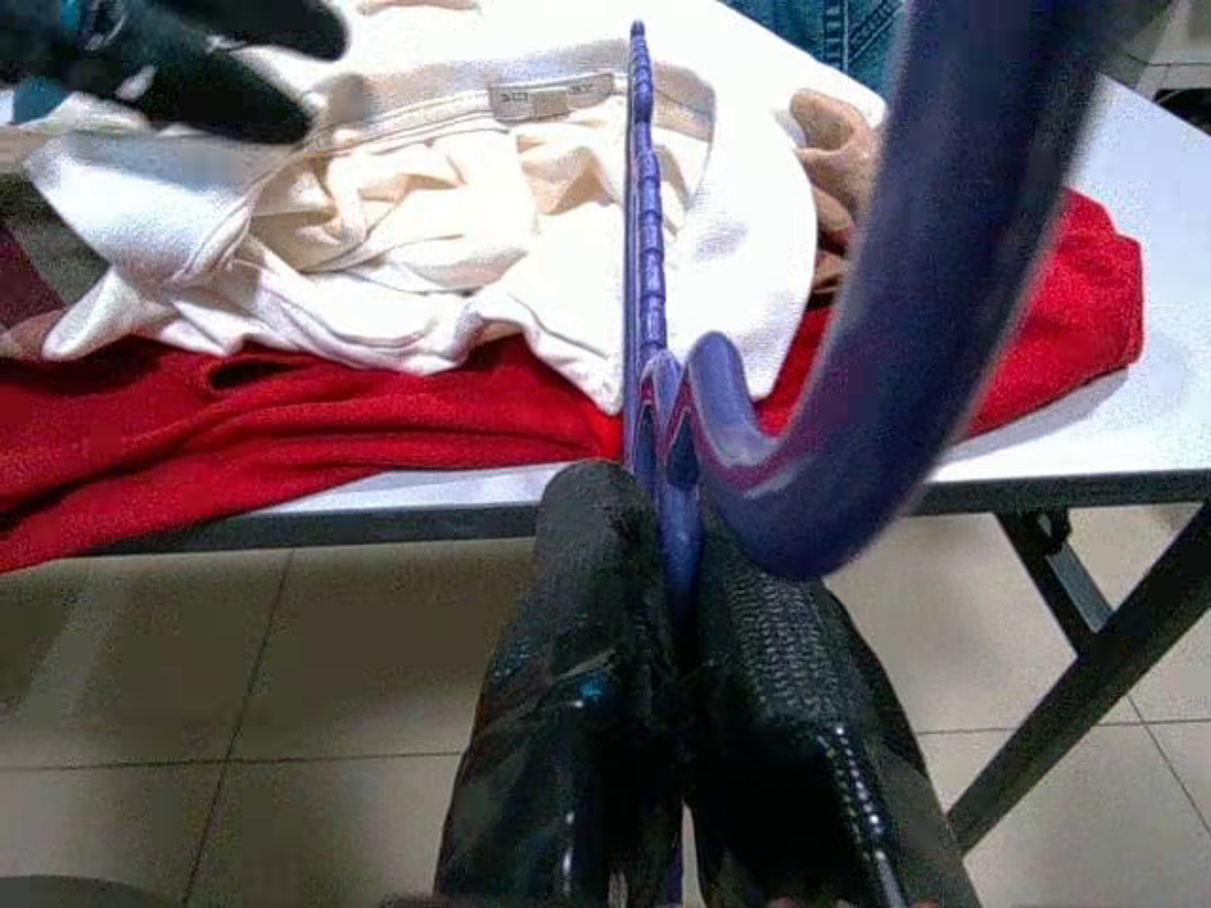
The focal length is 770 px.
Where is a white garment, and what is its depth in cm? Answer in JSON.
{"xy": [443, 222], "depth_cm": 26.1}
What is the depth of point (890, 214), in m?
0.04
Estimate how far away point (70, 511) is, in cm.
21.1
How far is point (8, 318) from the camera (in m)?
0.23
